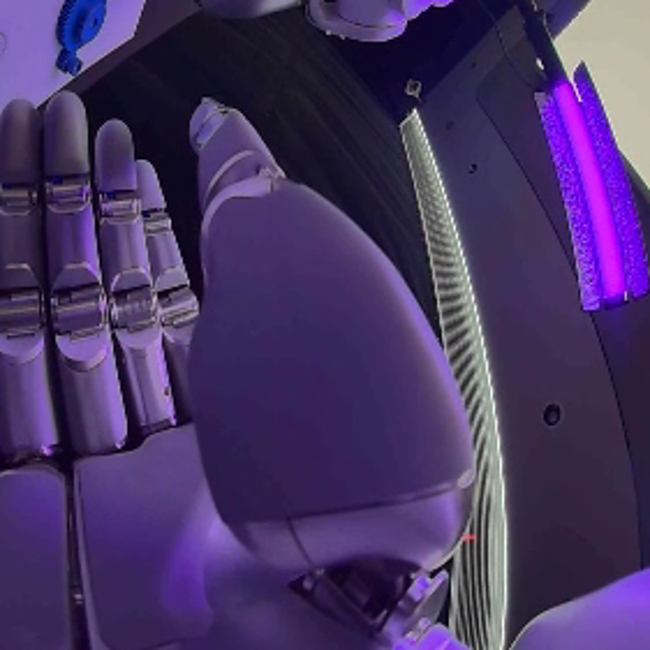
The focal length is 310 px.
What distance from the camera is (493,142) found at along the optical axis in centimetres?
181.7

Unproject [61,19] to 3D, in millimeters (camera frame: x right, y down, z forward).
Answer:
(-202, -193, 132)

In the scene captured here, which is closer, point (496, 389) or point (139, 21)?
point (139, 21)

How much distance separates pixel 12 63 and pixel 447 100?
9.466 ft

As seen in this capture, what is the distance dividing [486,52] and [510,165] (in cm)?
119.1

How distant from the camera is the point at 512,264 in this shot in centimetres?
148.0

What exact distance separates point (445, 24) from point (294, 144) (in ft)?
7.451

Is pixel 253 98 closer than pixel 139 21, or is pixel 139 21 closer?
pixel 139 21

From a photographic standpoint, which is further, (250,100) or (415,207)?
(415,207)

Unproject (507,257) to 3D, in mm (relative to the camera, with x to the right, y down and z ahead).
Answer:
(959, -225, 1515)

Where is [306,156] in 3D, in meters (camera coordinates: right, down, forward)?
(-0.062, -0.572, 1.250)

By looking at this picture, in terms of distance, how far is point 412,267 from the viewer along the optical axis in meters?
1.752

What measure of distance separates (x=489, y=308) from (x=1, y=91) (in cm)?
175.0

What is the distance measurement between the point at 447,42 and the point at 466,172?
130.8 centimetres

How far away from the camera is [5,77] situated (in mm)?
111

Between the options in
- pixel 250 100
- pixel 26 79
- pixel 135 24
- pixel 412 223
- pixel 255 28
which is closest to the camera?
pixel 26 79

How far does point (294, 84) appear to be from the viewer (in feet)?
4.679

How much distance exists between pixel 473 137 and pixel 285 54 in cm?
138.3

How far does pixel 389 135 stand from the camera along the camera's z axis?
2410 mm

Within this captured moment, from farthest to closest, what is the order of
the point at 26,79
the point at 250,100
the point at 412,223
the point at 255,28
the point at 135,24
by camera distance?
the point at 412,223, the point at 255,28, the point at 250,100, the point at 135,24, the point at 26,79

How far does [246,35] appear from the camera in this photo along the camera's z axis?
122.8 centimetres

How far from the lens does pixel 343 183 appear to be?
143.2 centimetres

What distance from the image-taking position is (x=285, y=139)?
1168 mm
